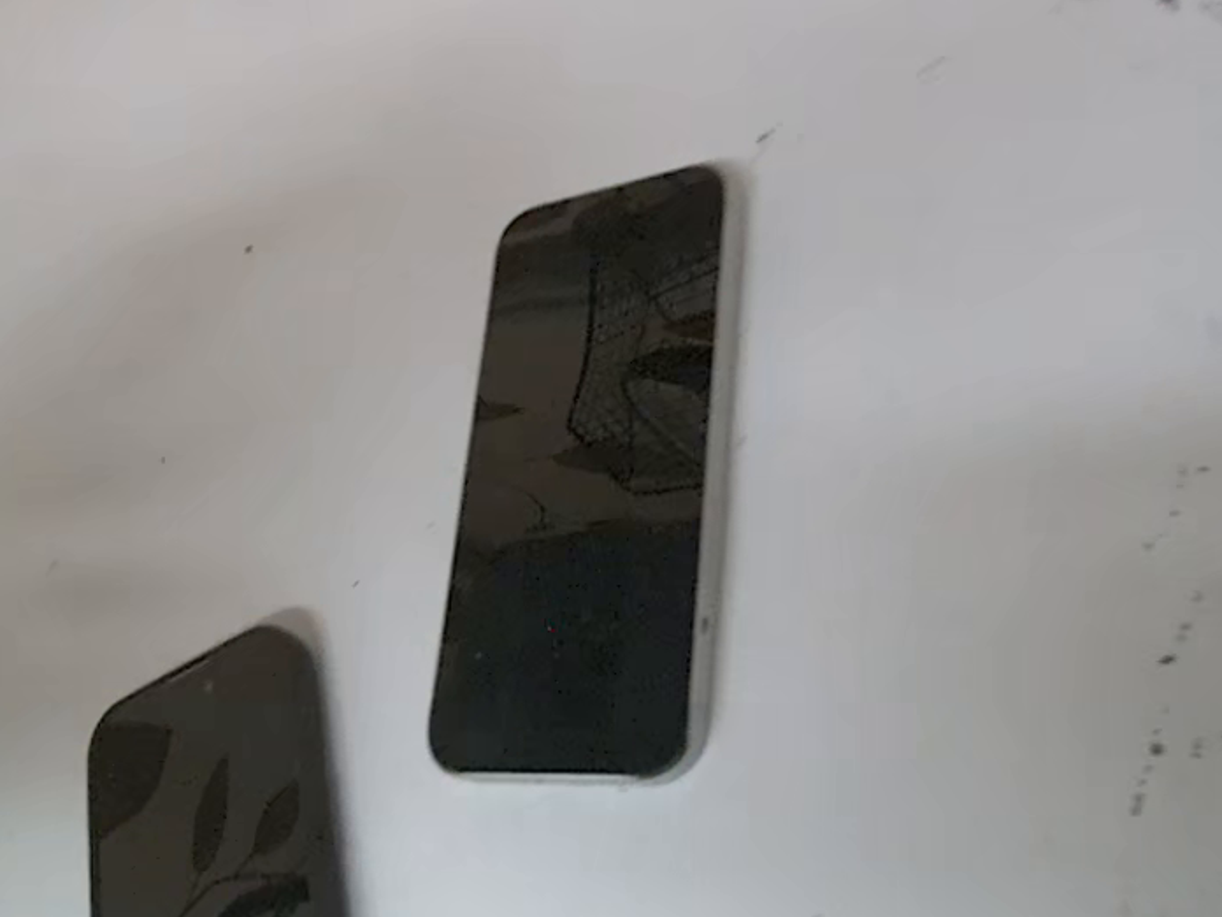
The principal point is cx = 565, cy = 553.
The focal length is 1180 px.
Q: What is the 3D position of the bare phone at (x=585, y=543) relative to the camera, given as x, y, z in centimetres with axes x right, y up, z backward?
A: (-0.8, 0.1, -28.1)
